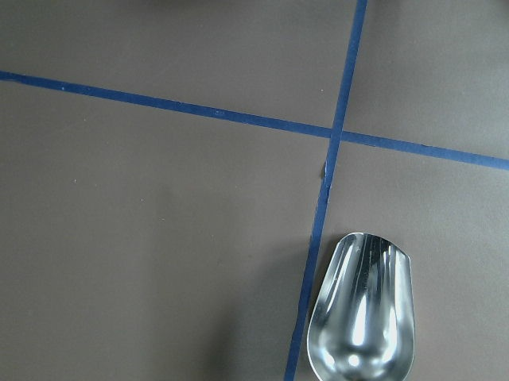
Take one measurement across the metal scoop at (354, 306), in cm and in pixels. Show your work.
Physical size ~ 9.1 cm
Opposite edges: (315, 306), (412, 306)
Apparent size = 412 - 315 = 97 px
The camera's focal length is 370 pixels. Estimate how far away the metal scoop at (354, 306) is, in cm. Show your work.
Distance from the camera = focal length * physical size / apparent size = 370 * 9.1 / 97 = 34.7 cm
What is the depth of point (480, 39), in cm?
36.2
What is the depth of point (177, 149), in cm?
37.9
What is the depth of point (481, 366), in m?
0.36
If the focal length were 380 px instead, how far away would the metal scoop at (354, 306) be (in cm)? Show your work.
Distance from the camera = focal length * physical size / apparent size = 380 * 9.1 / 97 = 35.6 cm
